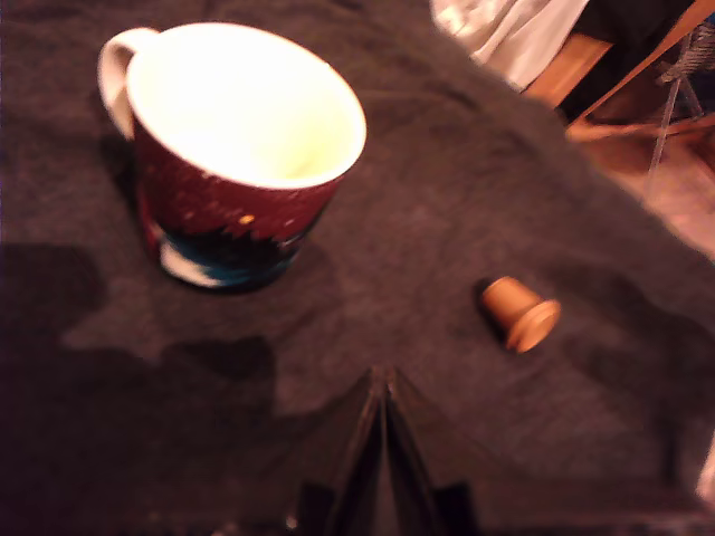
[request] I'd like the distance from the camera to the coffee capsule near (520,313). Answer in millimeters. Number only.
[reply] 248
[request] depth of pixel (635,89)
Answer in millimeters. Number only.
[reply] 1983
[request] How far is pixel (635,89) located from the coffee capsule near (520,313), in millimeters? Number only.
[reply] 2130
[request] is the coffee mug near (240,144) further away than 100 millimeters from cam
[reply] yes
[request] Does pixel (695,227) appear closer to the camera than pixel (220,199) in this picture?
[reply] no
